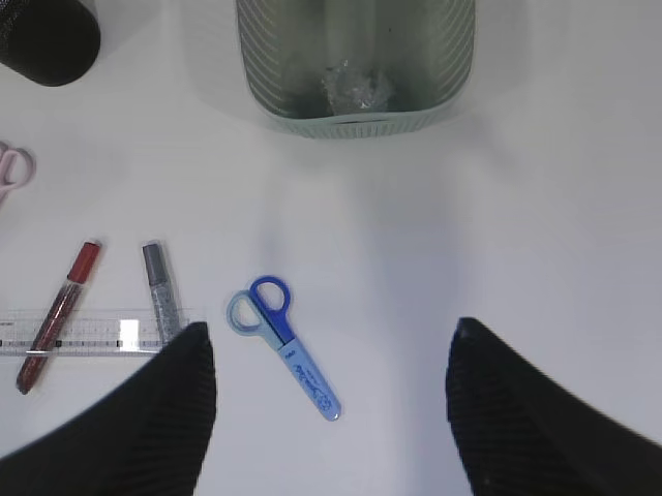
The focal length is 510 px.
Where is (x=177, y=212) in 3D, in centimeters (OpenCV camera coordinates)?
(-13.0, -1.3, 42.3)

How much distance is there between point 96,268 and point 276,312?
0.514 ft

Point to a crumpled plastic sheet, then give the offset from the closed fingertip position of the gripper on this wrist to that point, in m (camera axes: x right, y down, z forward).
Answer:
(358,84), offset (0.022, -0.142, 0.290)

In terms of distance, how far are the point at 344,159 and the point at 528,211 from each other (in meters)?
0.150

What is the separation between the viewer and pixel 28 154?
439 millimetres

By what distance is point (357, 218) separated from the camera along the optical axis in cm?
40.9

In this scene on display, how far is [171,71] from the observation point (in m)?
0.435

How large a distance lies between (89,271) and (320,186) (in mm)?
203

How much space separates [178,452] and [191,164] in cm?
35.6

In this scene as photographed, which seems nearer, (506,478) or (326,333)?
(506,478)

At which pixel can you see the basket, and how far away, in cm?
[309, 121], 32.2 cm

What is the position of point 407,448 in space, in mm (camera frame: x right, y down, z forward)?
(56, 169, 390)

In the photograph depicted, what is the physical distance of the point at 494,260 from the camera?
397 millimetres

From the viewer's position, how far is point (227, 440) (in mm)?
402

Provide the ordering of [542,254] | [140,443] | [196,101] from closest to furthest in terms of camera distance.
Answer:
[140,443]
[542,254]
[196,101]

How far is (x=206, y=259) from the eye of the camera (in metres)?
0.418

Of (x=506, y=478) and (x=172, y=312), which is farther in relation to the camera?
(x=172, y=312)

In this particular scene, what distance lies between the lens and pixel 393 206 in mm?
408

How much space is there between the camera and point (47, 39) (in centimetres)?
38.6
